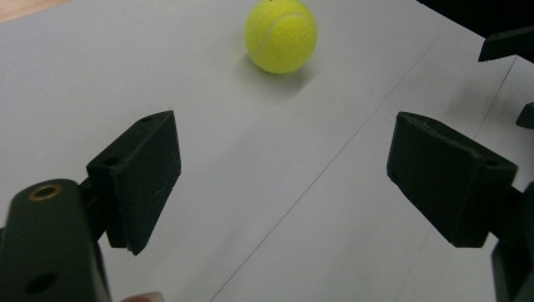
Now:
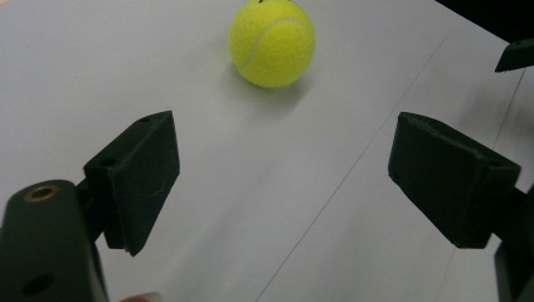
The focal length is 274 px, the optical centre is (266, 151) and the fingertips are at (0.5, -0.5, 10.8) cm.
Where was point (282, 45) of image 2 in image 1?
[289, 34]
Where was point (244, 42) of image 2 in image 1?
[257, 32]
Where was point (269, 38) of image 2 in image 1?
[278, 28]
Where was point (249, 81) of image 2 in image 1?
[260, 67]
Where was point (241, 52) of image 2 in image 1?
[254, 41]
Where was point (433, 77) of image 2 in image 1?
[425, 71]
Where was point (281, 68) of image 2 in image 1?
[287, 54]
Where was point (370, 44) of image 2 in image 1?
[368, 42]
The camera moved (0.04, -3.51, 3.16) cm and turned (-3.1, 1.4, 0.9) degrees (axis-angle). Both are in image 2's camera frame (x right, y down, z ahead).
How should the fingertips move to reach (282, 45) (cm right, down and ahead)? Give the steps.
Match in image 1: (289, 34)
Lens distortion: small
Corrected for the turn = (289, 34) rotated by (3.1, -1.4, -0.9) degrees = (281, 16)
Parallax in y = 16 − 45 = -29 px
Pixels from centre = 16 − 151 = -135 px
Depth = (focal length × move down − pixels from centre × move ahead) ÷ parallax = (274 × (-3.51) − (-135) × 3.16) ÷ (-29) = (-961.74 − (-426.6)) ÷ (-29) = -535.14 ÷ (-29) = 18.5 cm
Right of the camera = (x − centre x) × depth ÷ focal length = (282 − 266) × 18.5 ÷ 274 = 1.1 cm
Down from the camera = (y − centre y) × depth ÷ focal length = (45 − 151) × 18.5 ÷ 274 = -7.2 cm
From the fingertips = (right, down, depth) − fingertips = (1.1, -7.2, 18.5) − (0.5, -0.5, 10.8) = (0.6, -6.7, 7.7) cm
Between the fingers? no
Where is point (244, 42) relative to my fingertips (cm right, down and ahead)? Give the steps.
Match in image 1: (257, 32)
Lens distortion: small
Corrected for the turn = (257, 32) rotated by (3.1, -1.4, -0.9) degrees = (248, 14)
Parallax in y = 14 − 42 = -28 px
Pixels from centre = 14 − 151 = -137 px
Depth = (focal length × move down − pixels from centre × move ahead) ÷ parallax = (274 × (-3.51) − (-137) × 3.16) ÷ (-28) = (-961.74 − (-432.92)) ÷ (-28) = -528.82 ÷ (-28) = 18.9 cm
Right of the camera = (x − centre x) × depth ÷ focal length = (244 − 266) × 18.9 ÷ 274 = -1.5 cm
Down from the camera = (y − centre y) × depth ÷ focal length = (42 − 151) × 18.9 ÷ 274 = -7.5 cm
From the fingertips = (right, down, depth) − fingertips = (-1.5, -7.5, 18.9) − (0.5, -0.5, 10.8) = (-2.0, -7.0, 8.1) cm
Between the fingers? no
